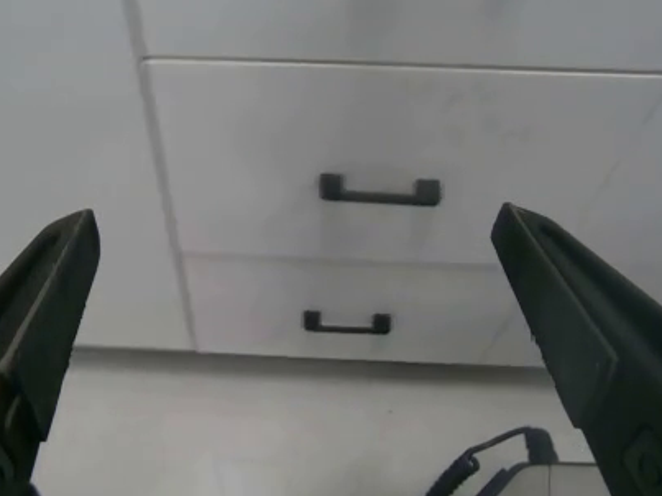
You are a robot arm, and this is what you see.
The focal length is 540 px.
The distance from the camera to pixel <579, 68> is 0.39 meters.
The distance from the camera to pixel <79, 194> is 0.44 meters.
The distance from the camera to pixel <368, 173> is 0.45 meters.
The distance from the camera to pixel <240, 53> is 0.36 meters.
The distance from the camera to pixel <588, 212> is 0.52 meters.
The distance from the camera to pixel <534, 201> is 0.50 meters.
